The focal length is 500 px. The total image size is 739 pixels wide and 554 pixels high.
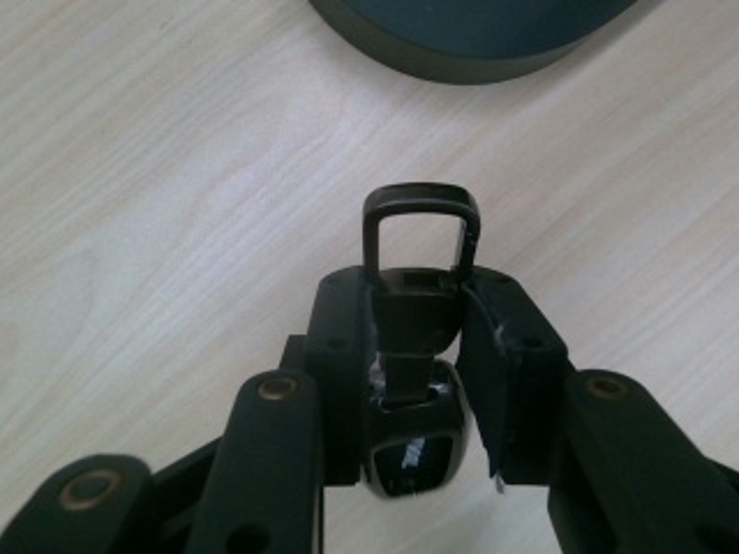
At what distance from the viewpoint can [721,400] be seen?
0.214 meters

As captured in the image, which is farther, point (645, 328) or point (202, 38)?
point (645, 328)

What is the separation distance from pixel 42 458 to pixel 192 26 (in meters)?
0.177

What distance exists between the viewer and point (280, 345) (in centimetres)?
19.9

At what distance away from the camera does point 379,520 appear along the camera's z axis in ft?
0.677

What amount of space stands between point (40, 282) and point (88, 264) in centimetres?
2.0

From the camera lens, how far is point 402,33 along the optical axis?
167 millimetres

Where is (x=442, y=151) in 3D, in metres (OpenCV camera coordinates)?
(0.029, -0.050, 0.199)

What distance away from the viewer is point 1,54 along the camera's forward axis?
185mm

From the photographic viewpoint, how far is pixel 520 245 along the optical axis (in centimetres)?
20.4

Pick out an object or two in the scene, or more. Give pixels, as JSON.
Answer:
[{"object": "car key fob", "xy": [409, 444]}]

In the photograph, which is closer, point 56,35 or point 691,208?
point 56,35

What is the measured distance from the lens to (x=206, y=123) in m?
0.191

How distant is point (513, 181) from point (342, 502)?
14.8 centimetres

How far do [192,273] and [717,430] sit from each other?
0.753ft

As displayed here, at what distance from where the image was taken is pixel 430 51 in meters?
0.170

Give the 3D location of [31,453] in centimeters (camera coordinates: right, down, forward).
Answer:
(-13.3, 6.9, 19.4)
